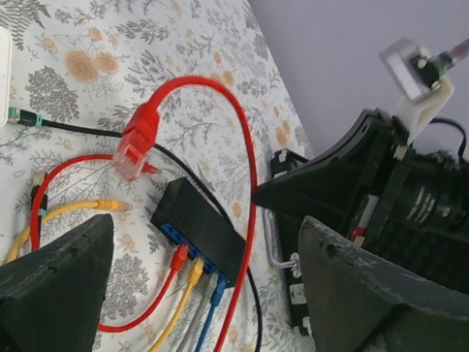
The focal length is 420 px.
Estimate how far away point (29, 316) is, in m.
0.08
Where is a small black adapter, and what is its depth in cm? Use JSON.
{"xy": [187, 219], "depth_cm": 48.6}
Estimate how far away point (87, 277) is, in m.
0.12
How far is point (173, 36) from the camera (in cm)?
62.7
